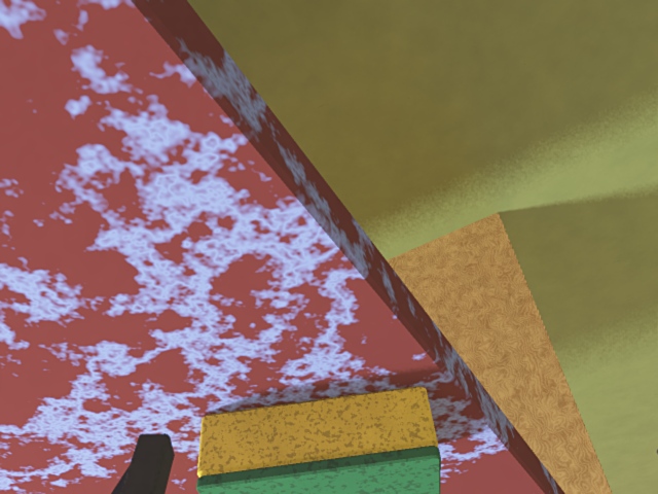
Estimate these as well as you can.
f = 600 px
> What distance along the pointing axis separates the jaws from the sponge?
8.9 cm
> The sponge, left of the hand or right of it?
left
> whats the distance gripper tips -> the spot at pixel (531, 469)
29.0 cm
> Would the gripper still be short of the spot at pixel (81, 254) after advancing 10 cm in the direction it points? Write 1 for yes and 0 for no.
0
